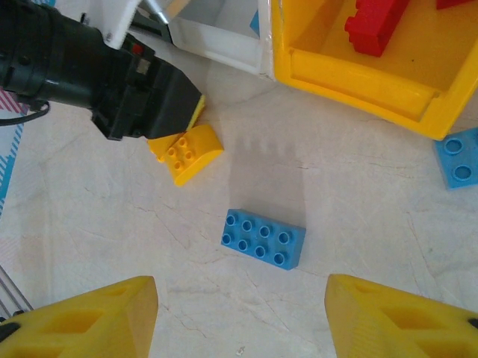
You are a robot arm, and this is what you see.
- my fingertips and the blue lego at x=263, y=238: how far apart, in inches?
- 5.4 inches
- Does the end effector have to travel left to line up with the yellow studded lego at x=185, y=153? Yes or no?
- Yes
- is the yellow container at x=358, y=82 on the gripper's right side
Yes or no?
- Yes
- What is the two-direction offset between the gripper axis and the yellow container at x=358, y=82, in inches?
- Right 2.9 inches, then up 1.9 inches
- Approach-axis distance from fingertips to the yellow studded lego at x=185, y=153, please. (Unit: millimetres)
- 191 millimetres
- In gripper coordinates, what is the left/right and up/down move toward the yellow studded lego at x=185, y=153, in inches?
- Left 1.9 inches, then down 1.1 inches
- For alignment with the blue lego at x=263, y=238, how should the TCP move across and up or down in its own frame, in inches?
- Right 0.8 inches, then down 2.7 inches
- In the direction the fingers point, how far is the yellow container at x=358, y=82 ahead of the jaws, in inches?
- 4.8 inches
